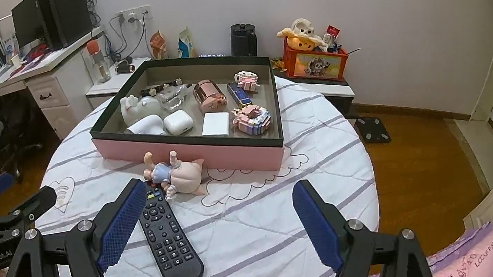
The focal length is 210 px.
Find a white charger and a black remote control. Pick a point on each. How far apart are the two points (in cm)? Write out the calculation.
White charger: at (216, 124), depth ≈ 31.7 cm
Black remote control: at (167, 238), depth ≈ 20.7 cm
Gap across the image ≈ 13.8 cm
Depth gap = 31.7 − 20.7 = 11.0 cm
Straight-line distance = √(gap across the image² + depth gap²) = √(13.8² + 11.0²) = 17.6 cm
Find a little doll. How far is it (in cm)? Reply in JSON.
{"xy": [176, 174], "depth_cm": 25.1}
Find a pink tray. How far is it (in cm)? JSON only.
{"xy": [188, 154], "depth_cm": 27.4}
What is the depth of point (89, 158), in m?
0.314
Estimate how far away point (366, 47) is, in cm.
105.0
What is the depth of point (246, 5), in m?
1.020
